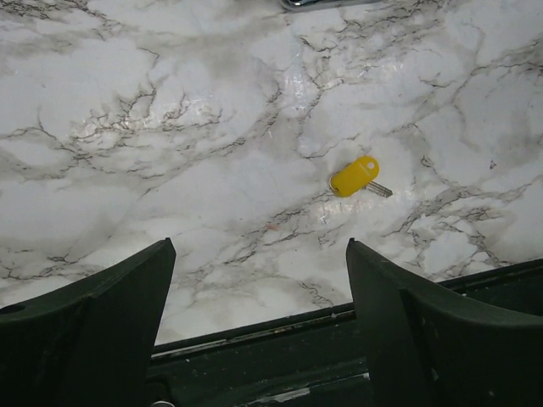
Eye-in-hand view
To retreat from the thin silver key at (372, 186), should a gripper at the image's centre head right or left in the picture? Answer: Left.
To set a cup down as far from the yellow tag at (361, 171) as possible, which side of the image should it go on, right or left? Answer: Left.
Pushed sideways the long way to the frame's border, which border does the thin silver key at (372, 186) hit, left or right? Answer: Left.
